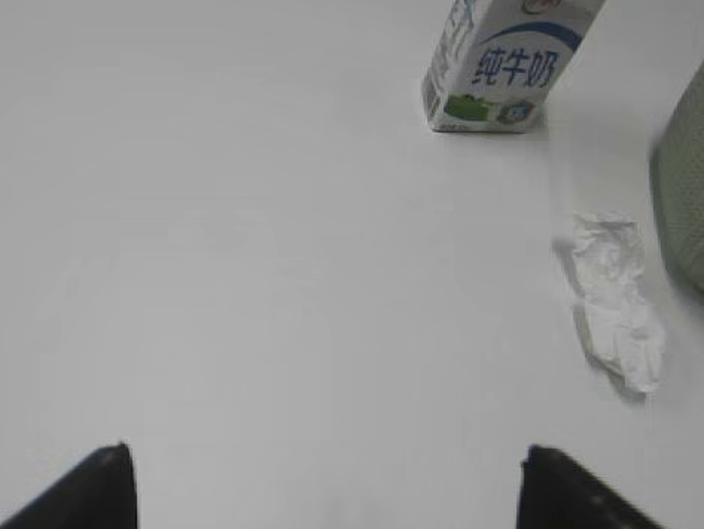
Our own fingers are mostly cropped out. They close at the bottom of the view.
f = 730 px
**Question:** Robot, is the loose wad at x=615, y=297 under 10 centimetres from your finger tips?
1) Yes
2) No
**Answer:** 2) No

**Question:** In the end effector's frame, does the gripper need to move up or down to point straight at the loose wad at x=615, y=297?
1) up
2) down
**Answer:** 2) down

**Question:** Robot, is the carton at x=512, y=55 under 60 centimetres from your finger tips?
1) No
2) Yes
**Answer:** 2) Yes

